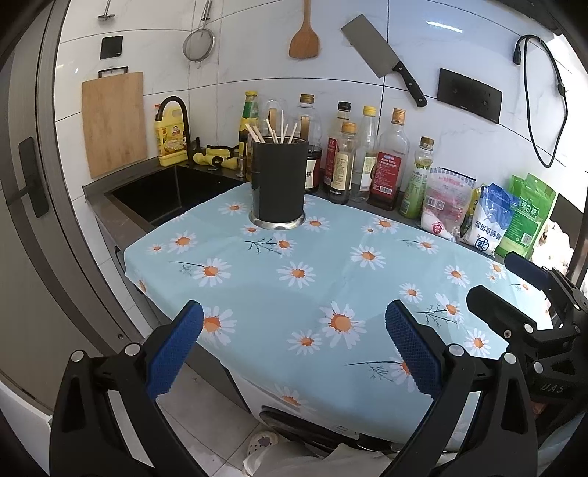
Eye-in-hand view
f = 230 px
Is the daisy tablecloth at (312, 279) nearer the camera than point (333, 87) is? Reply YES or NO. YES
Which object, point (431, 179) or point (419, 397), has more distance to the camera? point (431, 179)
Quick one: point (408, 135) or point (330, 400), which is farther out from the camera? point (408, 135)
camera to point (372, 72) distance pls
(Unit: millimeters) 432mm
